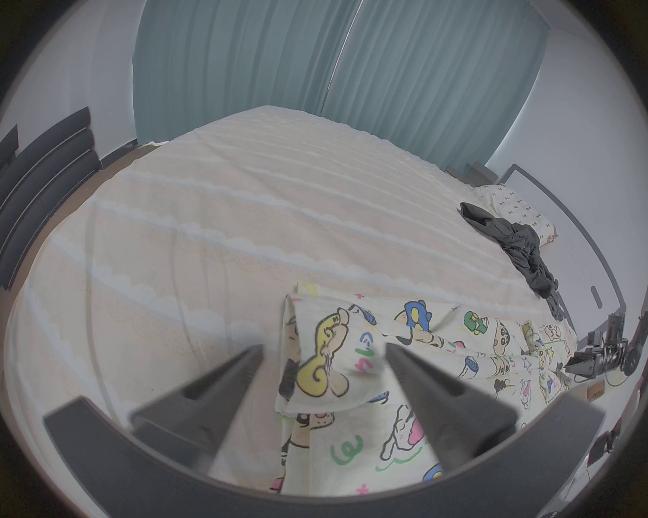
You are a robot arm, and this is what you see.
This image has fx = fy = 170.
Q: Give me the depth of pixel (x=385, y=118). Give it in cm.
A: 105.3 cm
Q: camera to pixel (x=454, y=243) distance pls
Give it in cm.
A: 29.7 cm
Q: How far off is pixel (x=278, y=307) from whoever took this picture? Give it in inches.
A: 5.0 in
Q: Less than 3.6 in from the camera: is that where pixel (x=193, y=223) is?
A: No
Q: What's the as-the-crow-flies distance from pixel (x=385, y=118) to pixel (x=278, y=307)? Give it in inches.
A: 59.9 in
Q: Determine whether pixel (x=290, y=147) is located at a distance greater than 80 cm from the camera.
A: No
